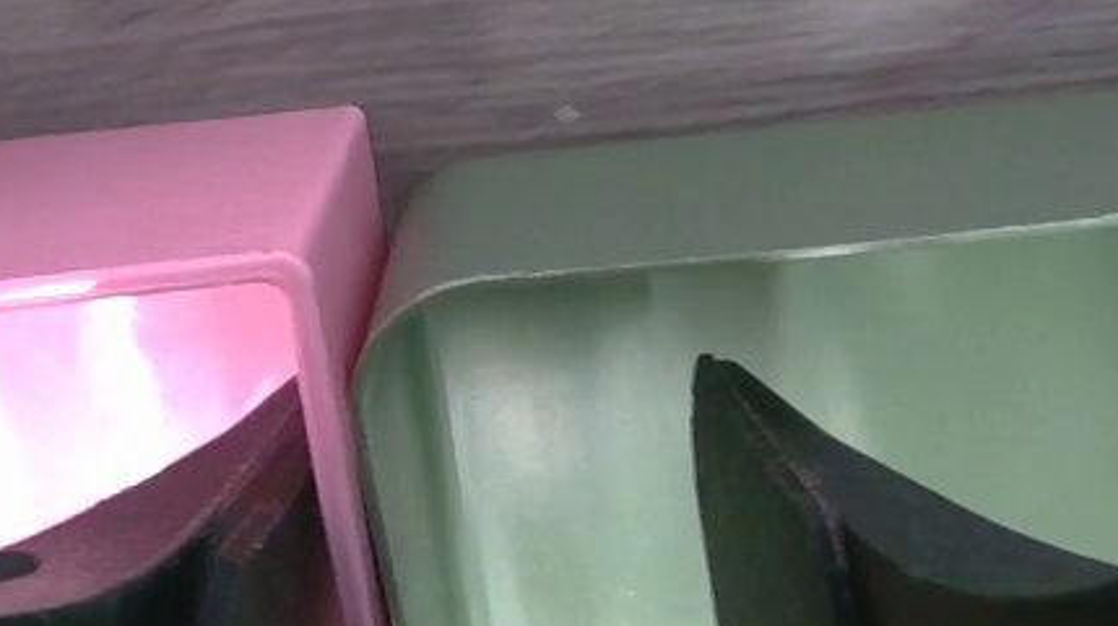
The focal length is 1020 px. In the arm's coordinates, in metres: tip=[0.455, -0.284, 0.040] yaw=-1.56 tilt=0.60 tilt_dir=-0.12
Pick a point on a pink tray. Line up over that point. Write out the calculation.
Pink tray: pixel (37, 206)
Going straight down, the gripper lands at: (525, 332)
Offset right in the image ≈ -0.060 m
Offset up in the image ≈ 0.031 m
Image right, in the arm's axes = (cos(yaw), sin(yaw)) = (cos(-1.56), sin(-1.56)) = (0.011, -1.000)
Image up, in the arm's axes = (-sin(yaw), cos(yaw)) = (1.000, 0.011)
Move = offset right · image right + offset up · image up = -0.060 · (0.011, -1.000) + 0.031 · (1.000, 0.011) = (0.030, 0.060) m
Goal = tip + move = (0.455, -0.284) + (0.030, 0.060) = (0.485, -0.224) m
Length of the move = √(0.030² + 0.060²) = 0.067 m
Already lined up (within 0.02 m)? 0.067 ≥ 0.02, so no
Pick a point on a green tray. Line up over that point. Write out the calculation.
Green tray: pixel (893, 177)
Going straight down, the gripper lands at: (525, 332)
Offset right in the image ≈ 0.046 m
Offset up in the image ≈ 0.032 m
Image right, in the arm's axes = (cos(yaw), sin(yaw)) = (cos(-1.56), sin(-1.56)) = (0.011, -1.000)
Image up, in the arm's axes = (-sin(yaw), cos(yaw)) = (1.000, 0.011)
Move = offset right · image right + offset up · image up = 0.046 · (0.011, -1.000) + 0.032 · (1.000, 0.011) = (0.033, -0.046) m
Goal = tip + move = (0.455, -0.284) + (0.033, -0.046) = (0.488, -0.330) m
Length of the move = √(0.033² + (-0.046)²) = 0.057 m
Already lined up (within 0.02 m)? 0.057 ≥ 0.02, so no
